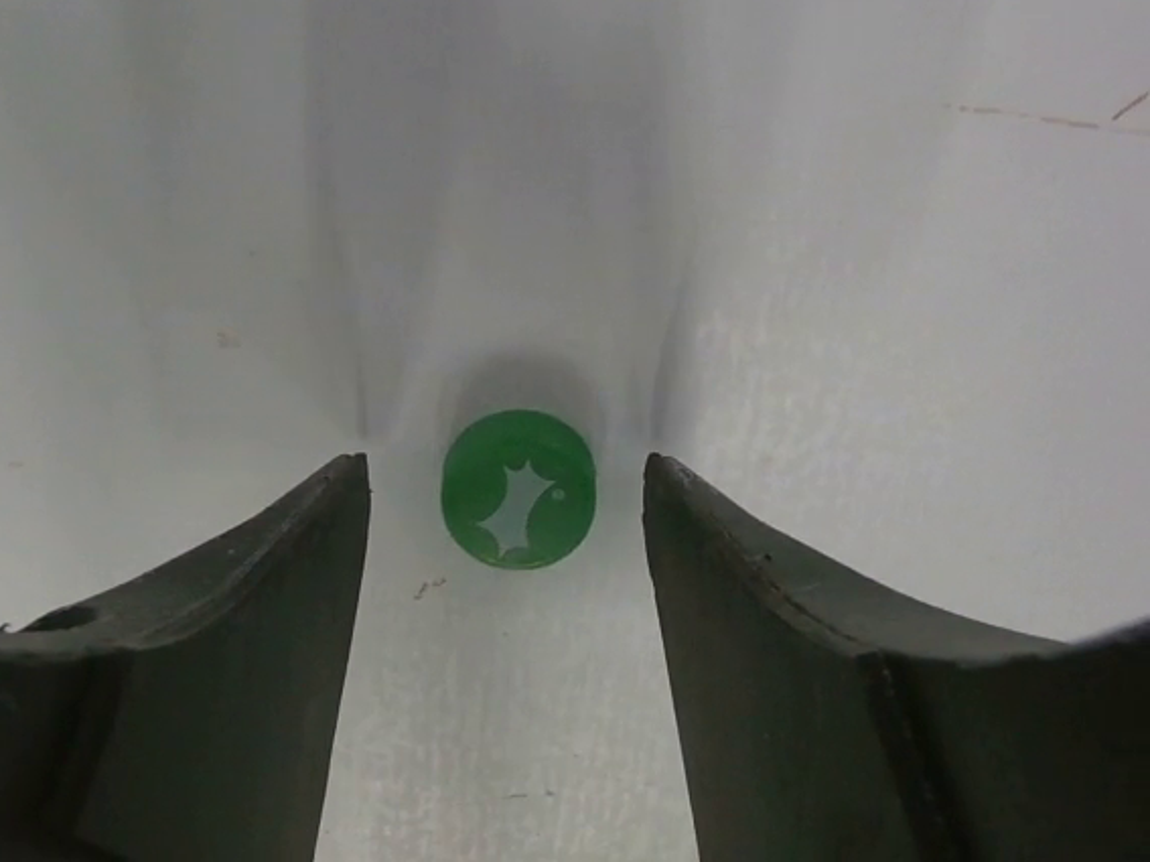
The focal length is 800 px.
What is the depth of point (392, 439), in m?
0.16
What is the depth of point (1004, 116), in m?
0.14
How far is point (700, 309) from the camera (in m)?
0.15
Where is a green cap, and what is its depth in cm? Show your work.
Position in the image: (516, 471)
Endpoints: (518, 410), (518, 568)
Span in pixels = 568 - 410 = 158 px
Real span ≈ 3.0 cm
Distance = focal length · real span / span in pixels = 800 · 3.0 / 158 = 15.2 cm
